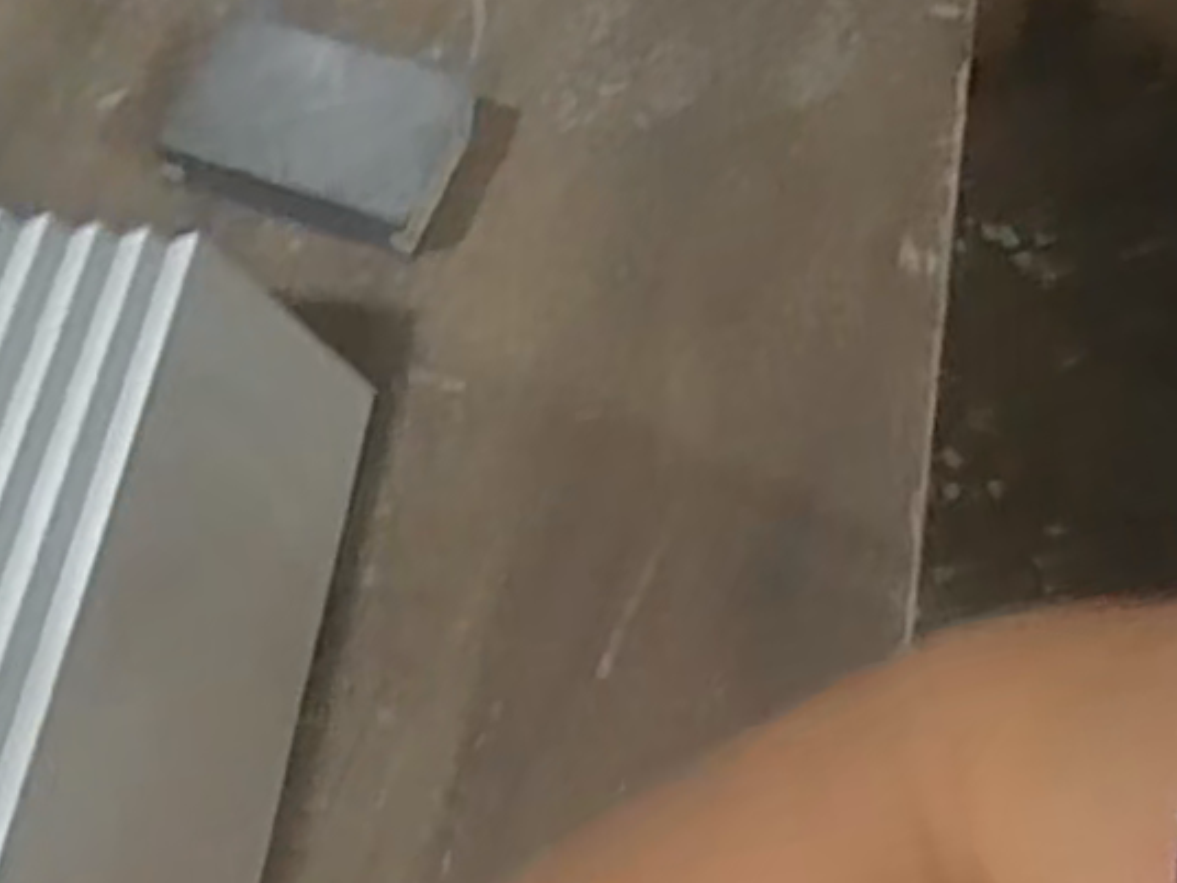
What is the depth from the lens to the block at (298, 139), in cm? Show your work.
Edges: (185, 82), (455, 172)
Actual span across the view ≈ 10.5 cm
Span in the image = √((455 − 185)² + (172 − 82)²) = 285 px
Focal length ≈ 1490 px
Depth = focal length × actual span / span in the image = 1490 × 10.5 / 285 = 54.9 cm
